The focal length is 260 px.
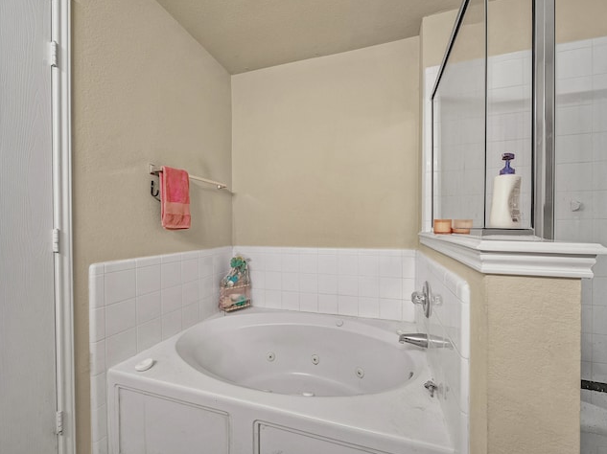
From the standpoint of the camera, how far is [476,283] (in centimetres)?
60

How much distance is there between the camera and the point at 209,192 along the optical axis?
1863mm

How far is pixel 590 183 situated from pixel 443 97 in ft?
2.41

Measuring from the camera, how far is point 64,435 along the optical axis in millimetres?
997

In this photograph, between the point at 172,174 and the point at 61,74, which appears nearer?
the point at 61,74

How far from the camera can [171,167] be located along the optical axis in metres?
1.51

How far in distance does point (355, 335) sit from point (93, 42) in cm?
197

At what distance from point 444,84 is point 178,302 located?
1.89 meters

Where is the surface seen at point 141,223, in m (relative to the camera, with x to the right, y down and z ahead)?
(-0.83, -0.02, 1.33)

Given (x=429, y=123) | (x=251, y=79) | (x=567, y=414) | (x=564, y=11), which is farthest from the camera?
(x=251, y=79)

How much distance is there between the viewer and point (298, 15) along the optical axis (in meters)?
1.51

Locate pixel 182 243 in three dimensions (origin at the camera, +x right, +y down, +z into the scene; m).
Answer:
(-0.74, 0.10, 1.60)

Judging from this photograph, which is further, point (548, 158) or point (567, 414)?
point (548, 158)

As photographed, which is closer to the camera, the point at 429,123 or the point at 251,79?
the point at 429,123

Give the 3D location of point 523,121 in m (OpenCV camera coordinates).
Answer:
(0.60, -0.29, 0.71)

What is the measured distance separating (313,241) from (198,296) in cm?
86

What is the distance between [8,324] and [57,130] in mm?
694

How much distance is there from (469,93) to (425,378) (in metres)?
1.15

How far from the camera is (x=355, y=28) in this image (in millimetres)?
1609

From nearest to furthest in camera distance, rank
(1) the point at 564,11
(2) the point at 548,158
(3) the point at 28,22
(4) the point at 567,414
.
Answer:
(4) the point at 567,414
(2) the point at 548,158
(3) the point at 28,22
(1) the point at 564,11

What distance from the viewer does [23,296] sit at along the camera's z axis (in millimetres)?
888

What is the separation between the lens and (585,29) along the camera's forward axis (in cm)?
111

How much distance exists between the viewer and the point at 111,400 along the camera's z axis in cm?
112
